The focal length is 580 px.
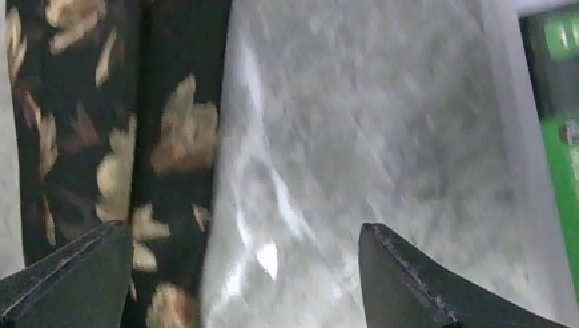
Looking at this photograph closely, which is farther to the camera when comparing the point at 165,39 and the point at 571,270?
the point at 165,39

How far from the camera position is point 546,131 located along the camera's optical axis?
0.113 meters

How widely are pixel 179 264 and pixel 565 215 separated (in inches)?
4.21

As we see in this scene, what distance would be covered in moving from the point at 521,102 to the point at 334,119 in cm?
5.9

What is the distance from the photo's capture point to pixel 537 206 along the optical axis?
0.388 ft

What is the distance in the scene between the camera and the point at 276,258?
0.577 ft

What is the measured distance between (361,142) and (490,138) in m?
0.035

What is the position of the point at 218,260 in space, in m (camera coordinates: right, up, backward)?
(-0.022, -0.030, -0.181)

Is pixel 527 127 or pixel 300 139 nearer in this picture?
pixel 527 127

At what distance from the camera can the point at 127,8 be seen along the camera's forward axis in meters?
0.156

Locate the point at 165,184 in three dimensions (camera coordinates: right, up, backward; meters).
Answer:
(-0.037, -0.006, -0.171)

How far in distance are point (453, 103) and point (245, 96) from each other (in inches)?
2.31

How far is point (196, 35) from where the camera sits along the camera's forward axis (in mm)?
163

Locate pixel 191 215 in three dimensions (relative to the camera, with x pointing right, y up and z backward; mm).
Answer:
(-29, -15, -171)

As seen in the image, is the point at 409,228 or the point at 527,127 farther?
the point at 409,228

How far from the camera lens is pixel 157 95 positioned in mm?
168

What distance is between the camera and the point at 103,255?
12.4 centimetres

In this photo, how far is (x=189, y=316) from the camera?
177 millimetres

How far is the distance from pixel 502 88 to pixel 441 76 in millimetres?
16

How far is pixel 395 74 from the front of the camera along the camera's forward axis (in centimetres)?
16.0

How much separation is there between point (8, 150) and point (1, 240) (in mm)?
33
